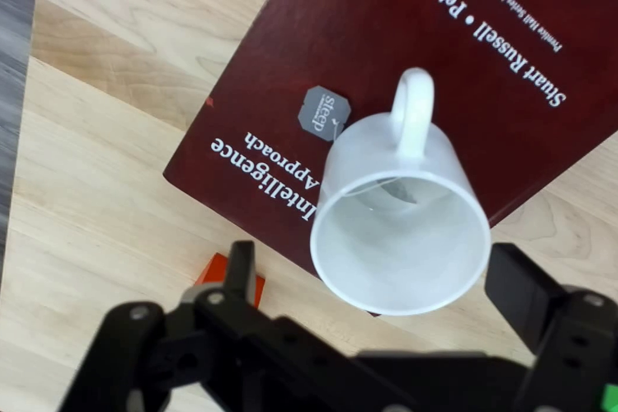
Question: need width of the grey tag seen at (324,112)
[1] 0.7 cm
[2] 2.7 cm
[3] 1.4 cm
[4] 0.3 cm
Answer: [2] 2.7 cm

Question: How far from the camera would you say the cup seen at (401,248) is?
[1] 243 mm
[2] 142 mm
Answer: [1] 243 mm

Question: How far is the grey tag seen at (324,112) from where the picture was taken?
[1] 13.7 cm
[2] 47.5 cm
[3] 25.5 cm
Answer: [3] 25.5 cm

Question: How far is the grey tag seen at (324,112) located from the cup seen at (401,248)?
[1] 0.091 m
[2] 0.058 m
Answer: [1] 0.091 m

